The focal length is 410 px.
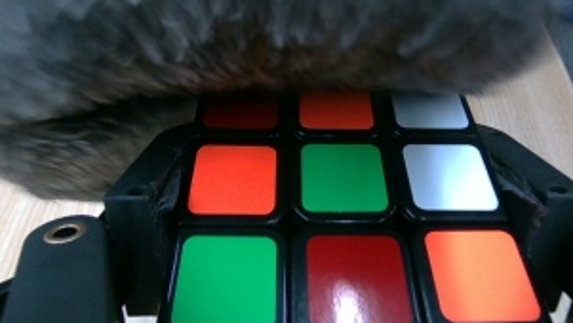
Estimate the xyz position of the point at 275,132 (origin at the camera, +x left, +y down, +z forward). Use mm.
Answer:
(2, -6, 87)

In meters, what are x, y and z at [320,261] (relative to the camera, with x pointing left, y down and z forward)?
(-0.006, 0.017, 0.070)

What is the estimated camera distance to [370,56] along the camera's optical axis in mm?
89

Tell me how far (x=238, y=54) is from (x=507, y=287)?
67mm

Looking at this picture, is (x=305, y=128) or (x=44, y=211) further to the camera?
(x=44, y=211)

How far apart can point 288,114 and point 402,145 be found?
25 mm

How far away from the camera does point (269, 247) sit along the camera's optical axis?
0.236 feet

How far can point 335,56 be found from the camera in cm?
8.9

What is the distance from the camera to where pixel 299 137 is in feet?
0.283

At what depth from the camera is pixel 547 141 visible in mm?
206

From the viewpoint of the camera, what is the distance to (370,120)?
0.088 metres

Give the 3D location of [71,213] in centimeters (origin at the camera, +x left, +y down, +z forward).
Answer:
(11.6, 2.8, 22.5)

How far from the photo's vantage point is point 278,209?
7.6cm

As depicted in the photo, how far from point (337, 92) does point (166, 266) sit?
0.051 metres

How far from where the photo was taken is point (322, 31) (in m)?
0.083

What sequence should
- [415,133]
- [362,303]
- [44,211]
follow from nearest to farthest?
1. [362,303]
2. [415,133]
3. [44,211]

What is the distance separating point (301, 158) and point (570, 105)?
8.00 inches

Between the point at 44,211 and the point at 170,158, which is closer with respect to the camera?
the point at 170,158

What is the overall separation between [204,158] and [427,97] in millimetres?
51

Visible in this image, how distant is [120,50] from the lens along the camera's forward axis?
81mm

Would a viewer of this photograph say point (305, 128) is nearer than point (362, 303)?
No

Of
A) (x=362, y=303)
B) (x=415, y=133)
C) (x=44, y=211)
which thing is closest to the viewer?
(x=362, y=303)

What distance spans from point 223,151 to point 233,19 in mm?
26
